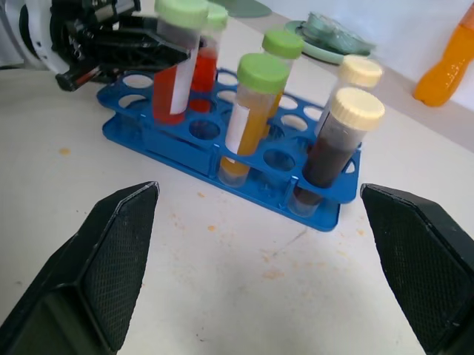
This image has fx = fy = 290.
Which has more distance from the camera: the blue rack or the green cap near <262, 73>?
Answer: blue rack
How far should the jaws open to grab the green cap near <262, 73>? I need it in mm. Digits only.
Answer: 34
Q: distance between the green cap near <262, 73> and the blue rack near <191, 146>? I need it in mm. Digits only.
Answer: 92
